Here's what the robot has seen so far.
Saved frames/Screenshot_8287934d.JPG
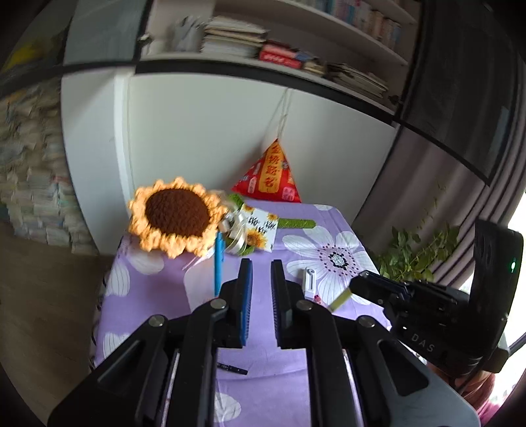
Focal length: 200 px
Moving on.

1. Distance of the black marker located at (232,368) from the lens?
8.7 in.
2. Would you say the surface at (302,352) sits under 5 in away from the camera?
Nope.
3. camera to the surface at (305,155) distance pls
28.4 in.
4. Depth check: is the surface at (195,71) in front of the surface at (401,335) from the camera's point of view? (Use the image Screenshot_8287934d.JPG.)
Nope.
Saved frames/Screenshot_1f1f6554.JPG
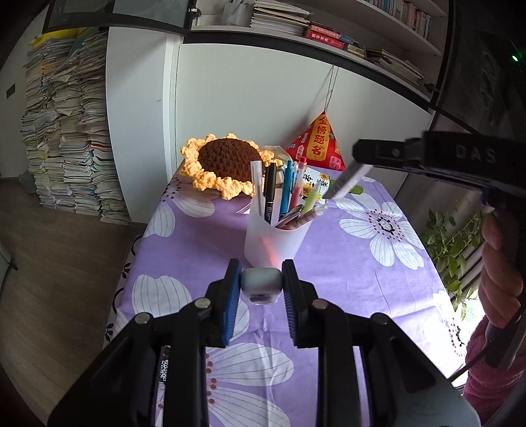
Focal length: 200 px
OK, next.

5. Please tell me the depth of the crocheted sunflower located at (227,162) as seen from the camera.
13.5 in.
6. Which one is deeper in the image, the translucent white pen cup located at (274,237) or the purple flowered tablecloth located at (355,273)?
The purple flowered tablecloth.
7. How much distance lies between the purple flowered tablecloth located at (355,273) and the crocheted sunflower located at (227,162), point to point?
11.3 in.
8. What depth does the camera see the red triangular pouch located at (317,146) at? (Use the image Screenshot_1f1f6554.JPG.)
22.5 in.
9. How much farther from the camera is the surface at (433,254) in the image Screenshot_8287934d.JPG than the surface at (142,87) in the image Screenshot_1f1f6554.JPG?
3.9 in.
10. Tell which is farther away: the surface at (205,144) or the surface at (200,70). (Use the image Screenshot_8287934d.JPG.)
The surface at (205,144).
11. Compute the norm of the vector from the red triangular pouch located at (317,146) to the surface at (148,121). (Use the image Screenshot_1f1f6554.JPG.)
21.5 in.
